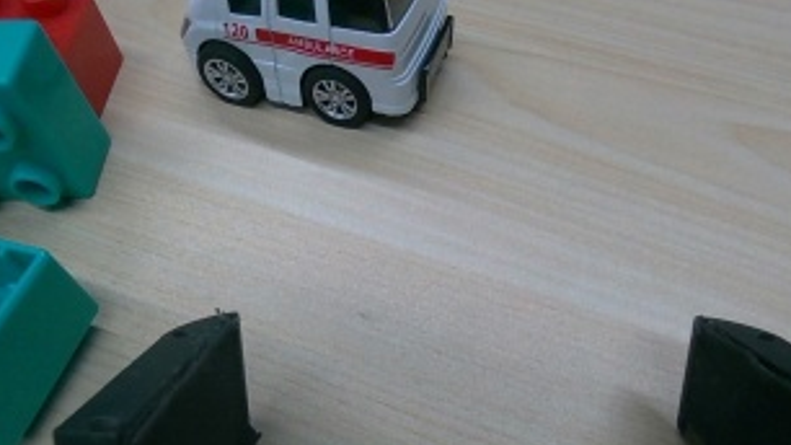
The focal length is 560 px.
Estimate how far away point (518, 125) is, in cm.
14.1
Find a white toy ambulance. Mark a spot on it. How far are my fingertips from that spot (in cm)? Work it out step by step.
Where the fingertips would meet: at (459, 340), depth ≈ 11.2 cm
White toy ambulance: at (334, 55), depth ≈ 12.5 cm
Ahead = object depth - fingertip depth = 12.5 - 11.2 = 1.3 cm
Right of the fingertips ≈ -2.7 cm
Down from the fingertips ≈ -6.3 cm
Straight-line distance = √(ahead² + right² + down²) = √(1.3² + (-2.7)² + (-6.3)²) = 7.0 cm
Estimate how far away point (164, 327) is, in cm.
11.2
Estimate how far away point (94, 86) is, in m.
0.139
